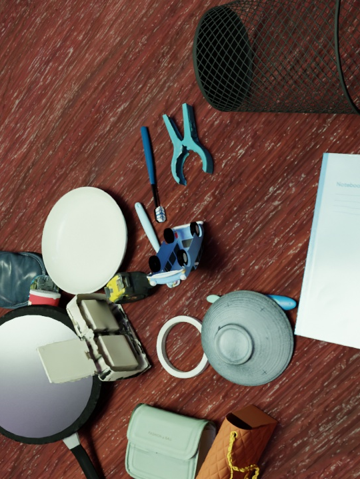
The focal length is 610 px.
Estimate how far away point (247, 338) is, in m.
0.812
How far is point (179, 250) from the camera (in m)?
0.855
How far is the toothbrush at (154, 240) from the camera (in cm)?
97.2
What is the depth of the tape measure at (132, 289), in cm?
95.8
